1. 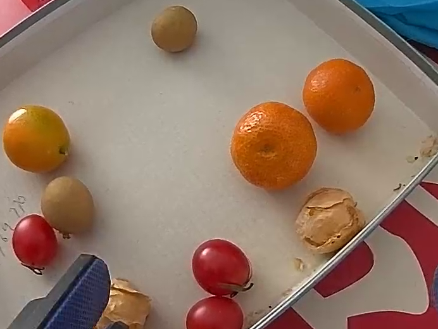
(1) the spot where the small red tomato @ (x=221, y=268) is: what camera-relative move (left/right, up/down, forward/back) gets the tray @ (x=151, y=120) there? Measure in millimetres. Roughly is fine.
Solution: Right: 43mm, down: 62mm, back: 50mm
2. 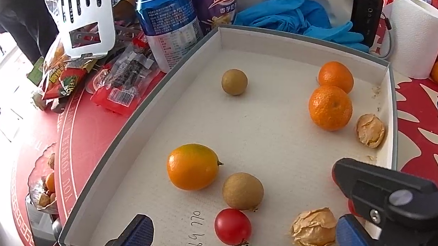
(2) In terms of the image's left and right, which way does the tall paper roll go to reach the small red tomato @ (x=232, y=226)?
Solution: Left
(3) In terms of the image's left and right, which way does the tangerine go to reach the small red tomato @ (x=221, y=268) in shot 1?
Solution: Left
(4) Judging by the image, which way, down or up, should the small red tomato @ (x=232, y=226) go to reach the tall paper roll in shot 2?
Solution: Up
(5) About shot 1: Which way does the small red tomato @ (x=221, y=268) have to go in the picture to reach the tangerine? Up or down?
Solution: Up
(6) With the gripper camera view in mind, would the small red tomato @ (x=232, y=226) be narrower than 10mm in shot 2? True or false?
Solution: False
